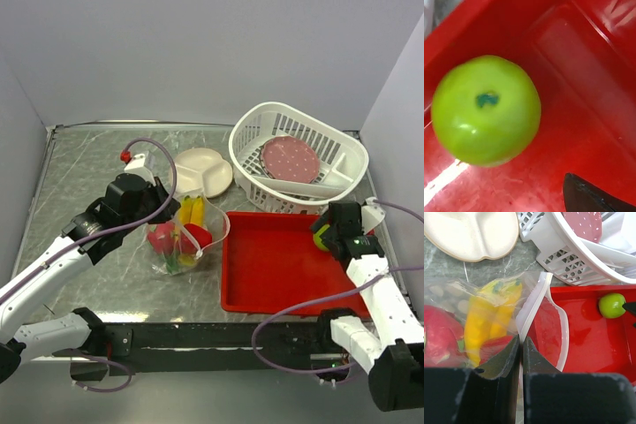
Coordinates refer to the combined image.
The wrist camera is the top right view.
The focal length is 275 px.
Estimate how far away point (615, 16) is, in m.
0.187
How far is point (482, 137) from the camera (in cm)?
17.1
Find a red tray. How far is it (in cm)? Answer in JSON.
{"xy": [600, 85], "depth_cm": 21.9}
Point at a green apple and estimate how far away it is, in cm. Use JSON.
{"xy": [485, 111], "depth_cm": 16.6}
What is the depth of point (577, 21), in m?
0.217
